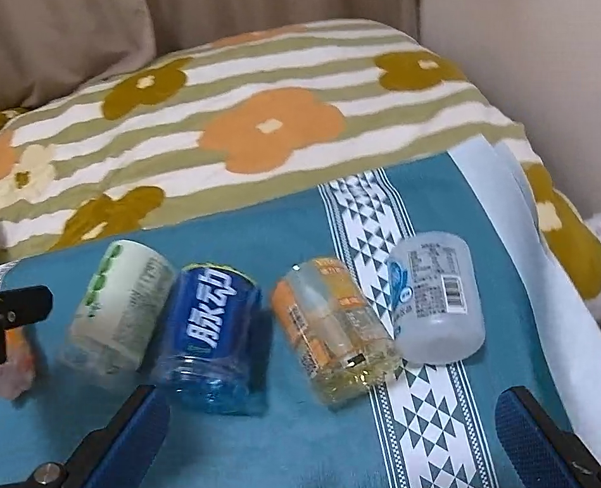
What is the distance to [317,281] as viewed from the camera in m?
0.24

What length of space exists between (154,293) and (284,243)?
0.394ft

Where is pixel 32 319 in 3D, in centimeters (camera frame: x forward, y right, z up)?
(15.3, -13.1, -3.3)

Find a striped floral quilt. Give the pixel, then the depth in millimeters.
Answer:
(265, 127), 763 millimeters

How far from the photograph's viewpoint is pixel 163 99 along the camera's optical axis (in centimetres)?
89.5

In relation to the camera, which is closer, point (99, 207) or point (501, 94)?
point (99, 207)

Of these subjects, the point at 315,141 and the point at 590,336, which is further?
the point at 315,141

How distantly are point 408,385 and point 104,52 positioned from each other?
134.8 cm

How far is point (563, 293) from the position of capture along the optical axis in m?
0.21

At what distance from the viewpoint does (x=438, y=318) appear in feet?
0.70

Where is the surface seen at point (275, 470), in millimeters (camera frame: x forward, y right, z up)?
(222, -19, -146)

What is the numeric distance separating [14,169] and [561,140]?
1.40 m

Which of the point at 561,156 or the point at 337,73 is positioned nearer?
the point at 561,156

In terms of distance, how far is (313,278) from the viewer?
242mm

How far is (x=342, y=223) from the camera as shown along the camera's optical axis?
344 mm

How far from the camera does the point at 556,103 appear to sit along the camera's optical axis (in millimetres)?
682

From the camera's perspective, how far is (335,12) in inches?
47.82

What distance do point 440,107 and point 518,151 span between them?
0.672ft
